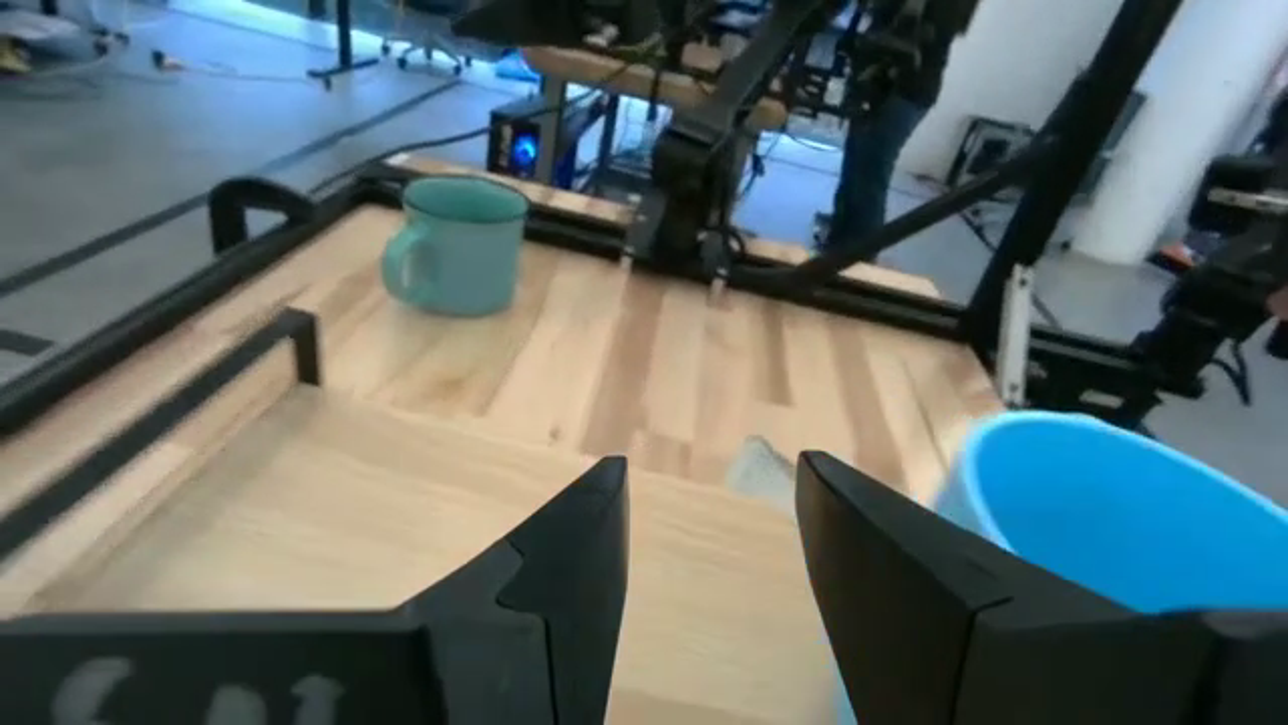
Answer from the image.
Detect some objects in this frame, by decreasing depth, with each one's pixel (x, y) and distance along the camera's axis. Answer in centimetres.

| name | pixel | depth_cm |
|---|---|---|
| wooden board | [592, 357] | 58.0 |
| teal mug | [455, 252] | 54.4 |
| wooden board | [325, 500] | 20.4 |
| blue plastic bowl | [1134, 520] | 16.6 |

